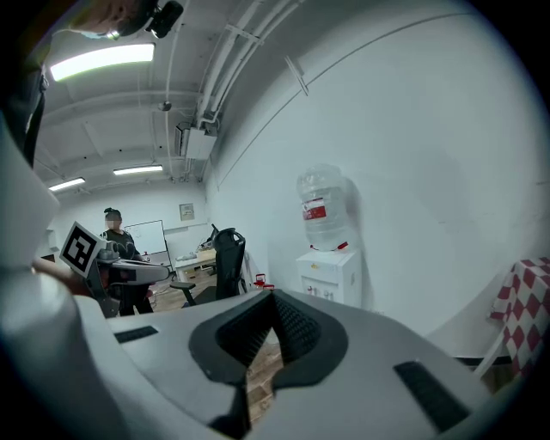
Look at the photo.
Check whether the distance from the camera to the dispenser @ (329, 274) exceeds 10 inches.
yes
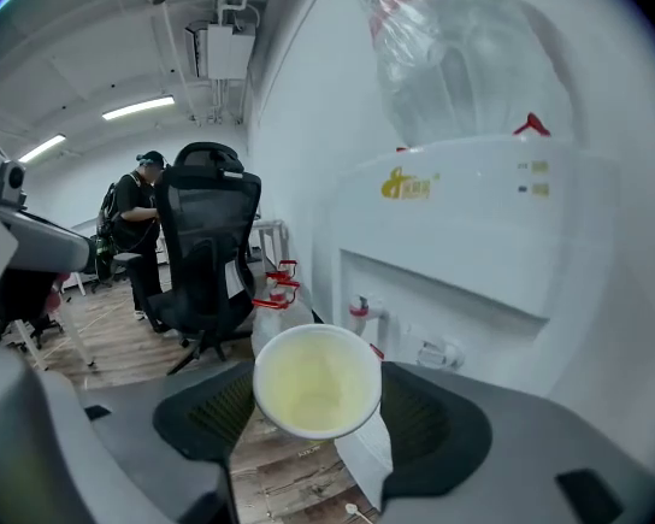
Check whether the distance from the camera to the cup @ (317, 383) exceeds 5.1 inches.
no
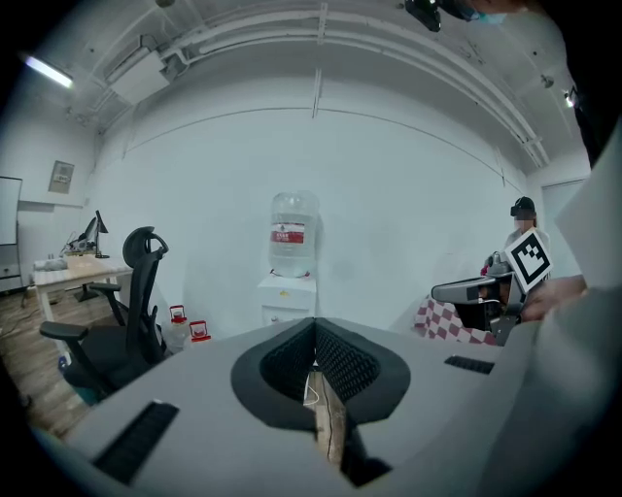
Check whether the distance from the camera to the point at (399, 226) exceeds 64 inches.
no
